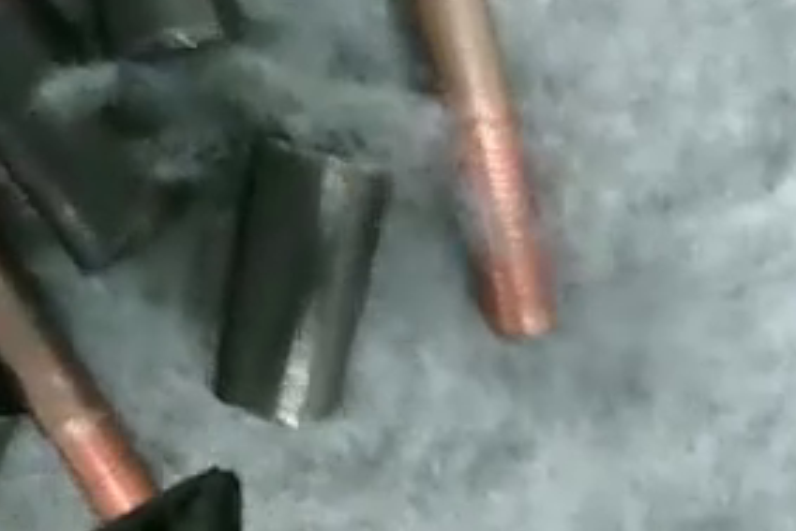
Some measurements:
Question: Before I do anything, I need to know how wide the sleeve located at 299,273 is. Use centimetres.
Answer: Looks like 1.8 cm.

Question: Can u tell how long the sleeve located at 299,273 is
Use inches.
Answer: It comes to about 1.3 in.

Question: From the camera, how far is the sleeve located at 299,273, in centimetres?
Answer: Roughly 15.3 cm.

